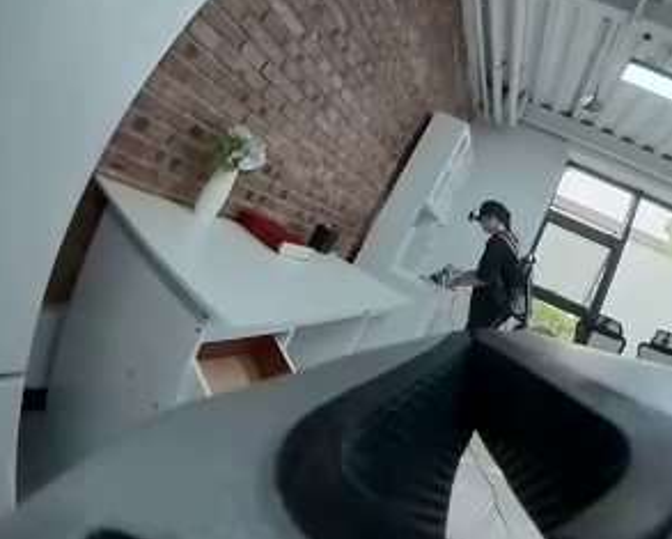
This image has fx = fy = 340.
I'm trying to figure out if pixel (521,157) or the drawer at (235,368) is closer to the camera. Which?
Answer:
The drawer at (235,368)
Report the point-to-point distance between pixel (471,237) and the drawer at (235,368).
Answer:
Approx. 2.95 m
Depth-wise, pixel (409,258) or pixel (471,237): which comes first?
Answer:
Pixel (409,258)
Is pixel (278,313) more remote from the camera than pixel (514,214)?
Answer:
No
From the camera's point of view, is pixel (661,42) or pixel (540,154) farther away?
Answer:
Pixel (540,154)
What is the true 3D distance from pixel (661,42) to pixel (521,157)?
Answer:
Approx. 1.93 m
